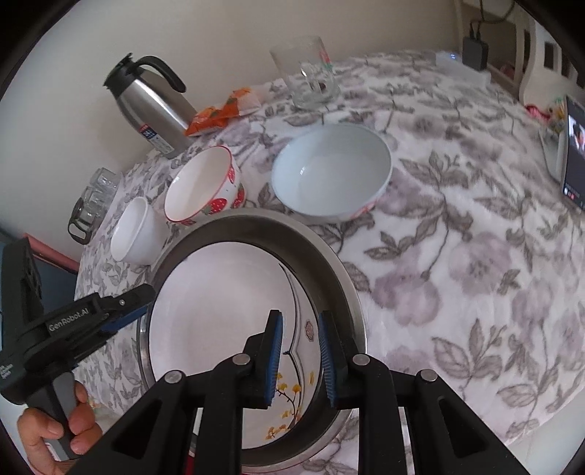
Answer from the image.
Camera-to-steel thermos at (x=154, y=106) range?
30.2 centimeters.
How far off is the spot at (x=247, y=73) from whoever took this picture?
38.8 centimeters.
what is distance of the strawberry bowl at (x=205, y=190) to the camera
31.0 centimeters.
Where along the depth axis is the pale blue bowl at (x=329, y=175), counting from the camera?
22.0 centimeters.
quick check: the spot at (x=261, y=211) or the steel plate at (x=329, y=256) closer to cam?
The steel plate at (x=329, y=256).
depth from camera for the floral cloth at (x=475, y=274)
15.6 centimeters.
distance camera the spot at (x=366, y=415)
4.9 centimeters.
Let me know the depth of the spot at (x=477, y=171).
18.0 centimeters.
